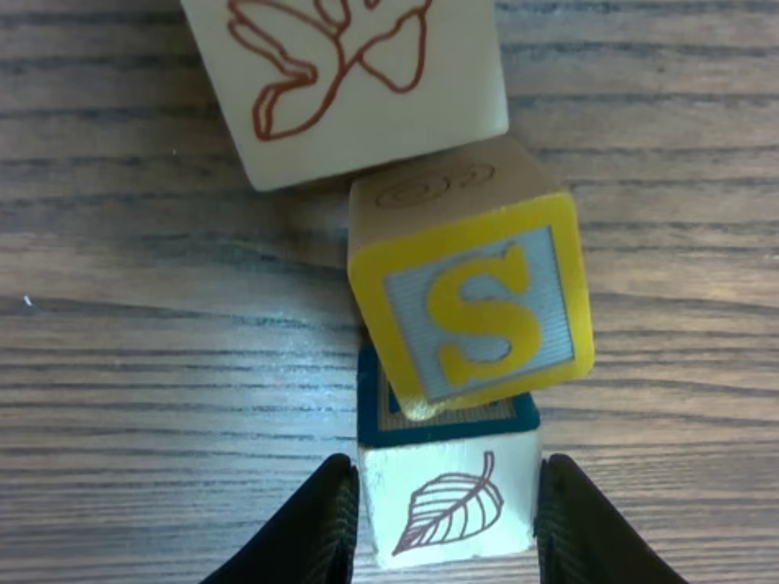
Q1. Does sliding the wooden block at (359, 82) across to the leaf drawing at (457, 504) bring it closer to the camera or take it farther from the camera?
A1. Farther.

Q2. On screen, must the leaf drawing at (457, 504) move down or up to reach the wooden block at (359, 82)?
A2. Up.

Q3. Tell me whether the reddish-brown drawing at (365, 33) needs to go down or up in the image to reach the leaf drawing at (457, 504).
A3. Down.

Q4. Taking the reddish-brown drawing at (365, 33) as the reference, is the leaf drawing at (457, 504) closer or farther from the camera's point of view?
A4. Farther.

